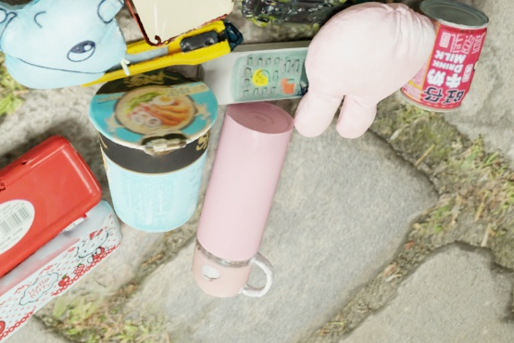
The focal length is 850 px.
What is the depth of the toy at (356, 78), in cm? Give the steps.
Opposite edges: (408, 6), (296, 130)
Physical span parallel to the image plane ≈ 15.4 cm
Span in the image = √((408 - 296)² + (130 - 6)²) = 167 px
Depth = focal length · physical span / span in the image = 850 · 15.4 / 167 = 78.4 cm
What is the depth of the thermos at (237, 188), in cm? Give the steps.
Opposite edges: (256, 102), (228, 297)
Physical span parallel to the image plane ≈ 19.2 cm
Span in the image = √((256 - 228)² + (297 - 102)²) = 197 px
Depth = focal length · physical span / span in the image = 850 · 19.2 / 197 = 82.8 cm
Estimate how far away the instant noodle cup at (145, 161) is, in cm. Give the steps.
Opposite edges: (153, 70), (152, 232)
Physical span parallel to the image plane ≈ 14.5 cm
Span in the image = √((153 - 152)² + (232 - 70)²) = 162 px
Depth = focal length · physical span / span in the image = 850 · 14.5 / 162 = 76.1 cm
